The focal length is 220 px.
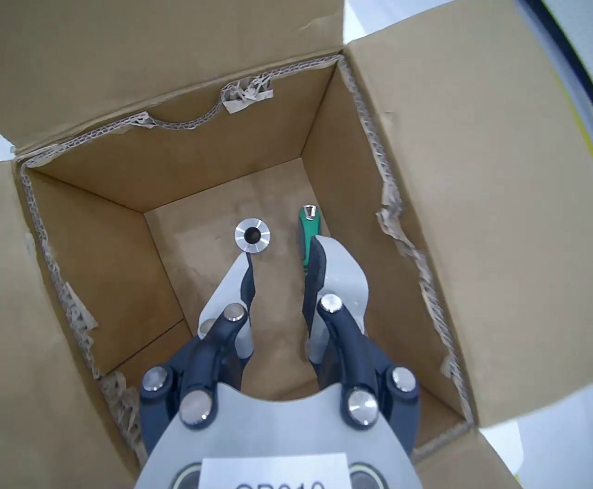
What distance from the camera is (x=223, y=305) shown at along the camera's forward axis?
97mm

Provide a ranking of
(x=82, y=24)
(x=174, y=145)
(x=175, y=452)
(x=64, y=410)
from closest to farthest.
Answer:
(x=175, y=452), (x=82, y=24), (x=64, y=410), (x=174, y=145)

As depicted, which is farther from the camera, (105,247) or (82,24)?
(105,247)

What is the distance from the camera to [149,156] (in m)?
0.178

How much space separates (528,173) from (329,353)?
17.7cm

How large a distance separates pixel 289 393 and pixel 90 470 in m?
0.213

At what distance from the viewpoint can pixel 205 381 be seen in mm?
65

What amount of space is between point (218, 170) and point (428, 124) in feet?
0.665

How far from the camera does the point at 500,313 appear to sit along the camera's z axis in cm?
14.9

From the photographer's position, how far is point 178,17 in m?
0.107

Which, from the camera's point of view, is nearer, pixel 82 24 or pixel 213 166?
pixel 82 24

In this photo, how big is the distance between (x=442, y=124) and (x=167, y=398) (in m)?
0.202

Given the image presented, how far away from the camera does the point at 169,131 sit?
16.1 cm

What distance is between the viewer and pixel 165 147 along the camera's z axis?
0.573 ft

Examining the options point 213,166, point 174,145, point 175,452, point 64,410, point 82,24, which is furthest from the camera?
point 213,166

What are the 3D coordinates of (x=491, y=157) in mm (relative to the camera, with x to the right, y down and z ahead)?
(133, -59, 138)

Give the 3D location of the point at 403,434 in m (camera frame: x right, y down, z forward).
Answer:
(0.033, 0.054, 0.063)

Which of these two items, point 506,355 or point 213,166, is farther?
point 213,166

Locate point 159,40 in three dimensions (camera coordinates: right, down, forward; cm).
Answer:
(-6.9, -11.1, 11.1)

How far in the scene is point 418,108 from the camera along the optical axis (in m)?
0.143

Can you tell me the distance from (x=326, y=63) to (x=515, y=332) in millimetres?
232

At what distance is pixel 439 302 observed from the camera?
16.0cm

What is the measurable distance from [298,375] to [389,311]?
149 millimetres
